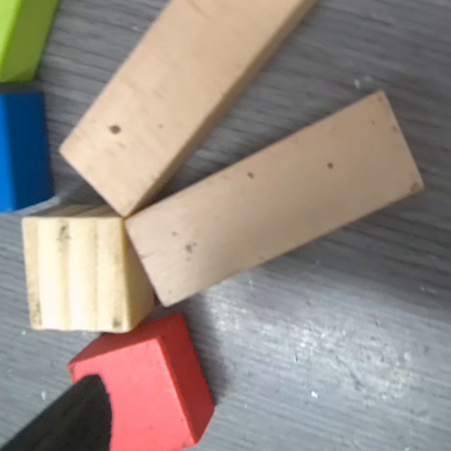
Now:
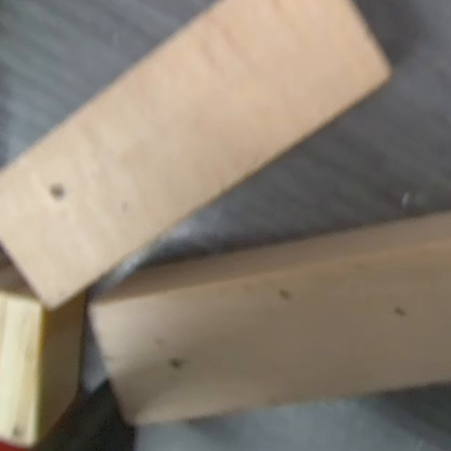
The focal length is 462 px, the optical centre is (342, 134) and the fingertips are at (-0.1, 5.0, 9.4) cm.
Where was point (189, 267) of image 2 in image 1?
[206, 176]
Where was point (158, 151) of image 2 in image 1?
[175, 81]
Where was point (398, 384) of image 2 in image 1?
[344, 221]
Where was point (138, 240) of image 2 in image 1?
[174, 148]
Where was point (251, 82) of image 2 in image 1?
[226, 15]
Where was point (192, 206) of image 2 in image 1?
[205, 113]
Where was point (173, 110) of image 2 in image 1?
[179, 50]
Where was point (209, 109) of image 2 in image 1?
[202, 42]
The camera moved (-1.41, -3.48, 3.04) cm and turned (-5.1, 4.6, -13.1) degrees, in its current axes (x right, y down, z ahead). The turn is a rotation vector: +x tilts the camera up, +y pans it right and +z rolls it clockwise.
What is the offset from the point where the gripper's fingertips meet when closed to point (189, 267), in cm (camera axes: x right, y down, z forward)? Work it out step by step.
In image 1: (206, 176)
Lens distortion: small
With the camera's turn undone = (206, 176) rotated by (5.1, -4.6, 13.1) degrees = (164, 99)
Shift in y = 99 - 267 = -168 px
Pixels from centre = 99 - 134 = -35 px
Depth = (focal length * move down - pixels from centre * move ahead) / shift = (462 * (-3.48) - (-35) * 3.04) / (-168) = (-1607.76 - (-106.4)) / (-168) = -1501.36 / (-168) = 8.9 cm
Right of the camera ~ -3.0 cm
Down from the camera ~ 2.4 cm
Offset = (right, down, depth) - fingertips = (-3.0, 2.4, 8.9) - (-0.1, 5.0, 9.4) = (-2.9, -2.6, -0.5) cm
If I closed now, would that point be between the fingertips? no
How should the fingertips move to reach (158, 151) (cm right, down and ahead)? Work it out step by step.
In image 1: (175, 81)
Lens distortion: small
With the camera's turn undone = (175, 81) rotated by (5.1, -4.6, 13.1) degrees = (151, -6)
Shift in y = -6 - 151 = -157 px
Pixels from centre = -6 - 134 = -140 px
Depth = (focal length * move down - pixels from centre * move ahead) / shift = (462 * (-3.48) - (-140) * 3.04) / (-157) = (-1607.76 - (-425.6)) / (-157) = -1182.16 / (-157) = 7.5 cm
Right of the camera = (x - centre x) * depth / focal length = (158 - 342) * 7.5 / 462 = -3.0 cm
Down from the camera = (y - centre y) * depth / focal length = (151 - 134) * 7.5 / 462 = 0.3 cm
Offset = (right, down, depth) - fingertips = (-3.0, 0.3, 7.5) - (-0.1, 5.0, 9.4) = (-2.9, -4.7, -1.9) cm
If I closed now, would that point be between the fingertips? no
